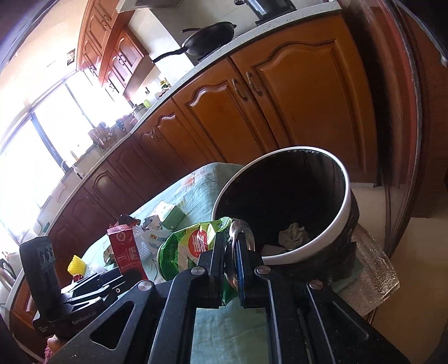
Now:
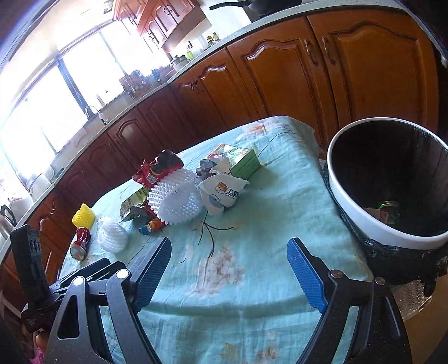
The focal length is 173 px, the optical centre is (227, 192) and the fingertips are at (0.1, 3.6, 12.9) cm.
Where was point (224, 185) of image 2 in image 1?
[154, 235]
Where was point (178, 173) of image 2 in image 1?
[133, 229]
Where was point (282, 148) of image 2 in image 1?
[198, 198]
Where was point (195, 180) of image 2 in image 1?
[141, 233]
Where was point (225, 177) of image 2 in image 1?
[153, 231]
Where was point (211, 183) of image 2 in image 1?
[147, 235]
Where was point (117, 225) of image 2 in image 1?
[103, 268]
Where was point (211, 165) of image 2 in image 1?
[149, 222]
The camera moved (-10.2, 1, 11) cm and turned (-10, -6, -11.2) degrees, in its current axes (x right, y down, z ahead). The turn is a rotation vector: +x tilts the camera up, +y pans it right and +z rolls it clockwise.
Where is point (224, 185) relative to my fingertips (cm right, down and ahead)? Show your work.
Same point in image 1: (154, 235)
Lens distortion: too large to triangulate
Estimated depth ≈ 18.5 cm
Right of the camera = (x - centre x) * depth / focal length = (224 - 227) * 18.5 / 173 = -0.3 cm
Down from the camera = (y - centre y) * depth / focal length = (185 - 192) * 18.5 / 173 = -0.7 cm
From the fingertips = (right, down, depth) - fingertips = (-0.3, -0.7, 18.5) - (0.1, 3.6, 12.9) = (-0.4, -4.3, 5.6) cm
Would the fingertips close on that exact spot? no
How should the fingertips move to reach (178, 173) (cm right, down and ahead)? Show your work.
Same point in image 1: (133, 229)
Lens distortion: too large to triangulate
Estimated depth ≈ 23.3 cm
Right of the camera ≈ -6.8 cm
Down from the camera ≈ -2.6 cm
From the fingertips = (right, down, depth) - fingertips = (-6.8, -2.6, 23.3) - (0.1, 3.6, 12.9) = (-6.9, -6.2, 10.4) cm
Would the fingertips close on that exact spot? no
